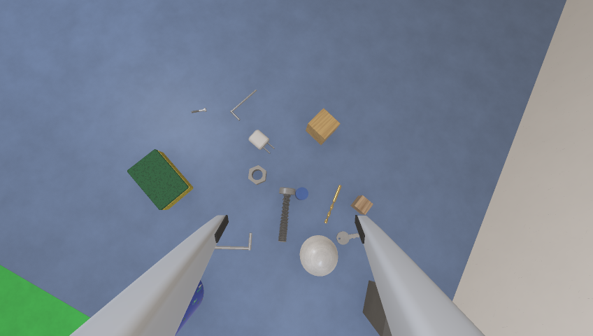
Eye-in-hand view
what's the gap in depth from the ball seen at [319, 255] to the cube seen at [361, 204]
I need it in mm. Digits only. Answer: 58
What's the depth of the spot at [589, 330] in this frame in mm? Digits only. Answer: 355
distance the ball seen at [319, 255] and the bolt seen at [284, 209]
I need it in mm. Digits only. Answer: 101
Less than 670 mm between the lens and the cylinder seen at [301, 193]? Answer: Yes.
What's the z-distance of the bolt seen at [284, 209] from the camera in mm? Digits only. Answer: 411
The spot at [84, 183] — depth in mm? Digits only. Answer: 417
